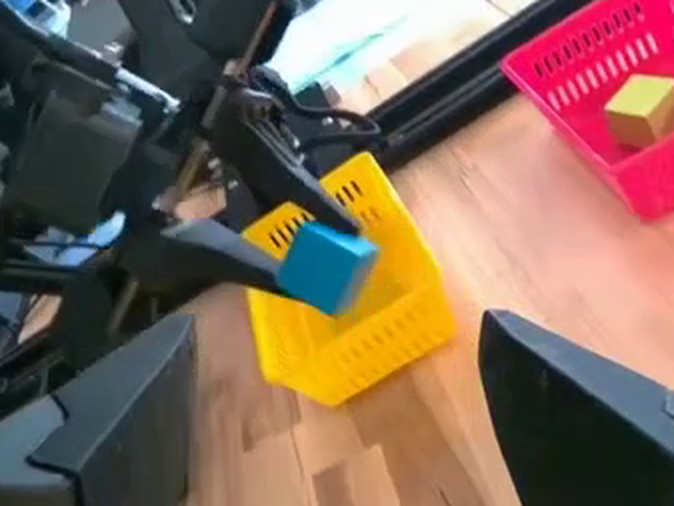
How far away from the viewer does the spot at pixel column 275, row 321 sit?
414mm
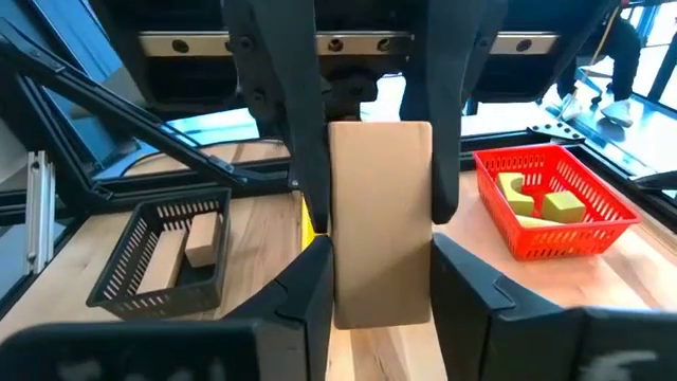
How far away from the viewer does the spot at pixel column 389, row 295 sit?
101mm
